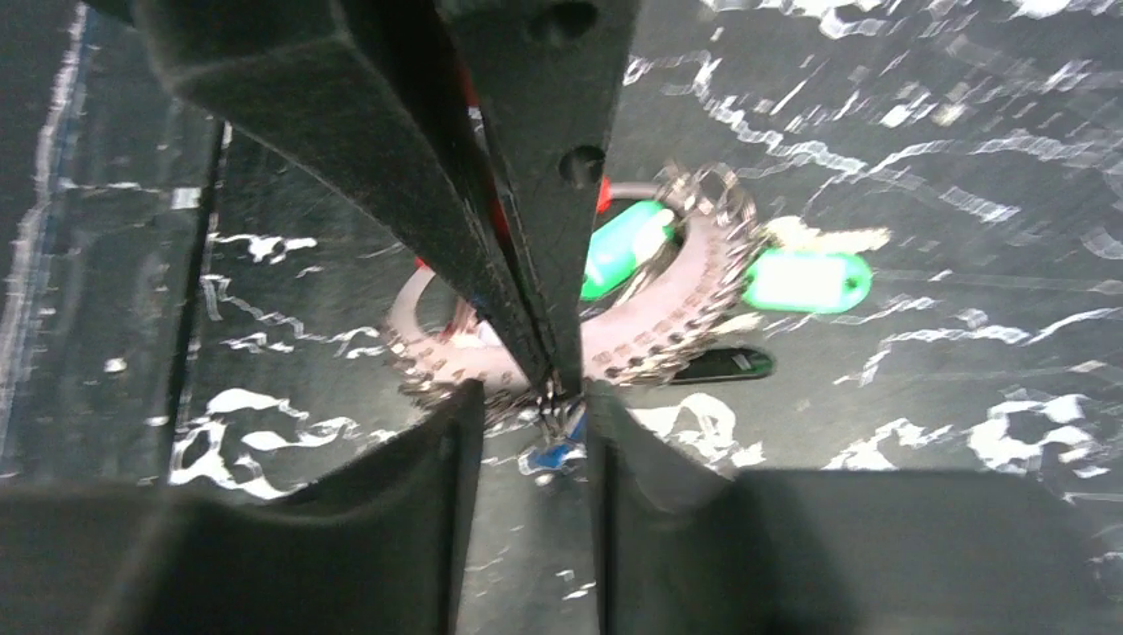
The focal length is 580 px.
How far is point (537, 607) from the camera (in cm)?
21.0
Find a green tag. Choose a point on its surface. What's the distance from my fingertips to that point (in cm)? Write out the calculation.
Where the fingertips would meet: pixel (532, 391), depth ≈ 14.9 cm
Green tag: pixel (801, 281), depth ≈ 22.4 cm
Ahead = object depth − fingertip depth = 22.4 − 14.9 = 7.5 cm
Right of the fingertips ≈ 10.2 cm
Down from the fingertips ≈ -3.4 cm
Straight-line distance = √(ahead² + right² + down²) = √(7.5² + 10.2² + (-3.4)²) = 13.1 cm
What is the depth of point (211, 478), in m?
0.221
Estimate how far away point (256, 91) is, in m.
0.062
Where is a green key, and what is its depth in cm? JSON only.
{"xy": [633, 234], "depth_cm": 21.9}
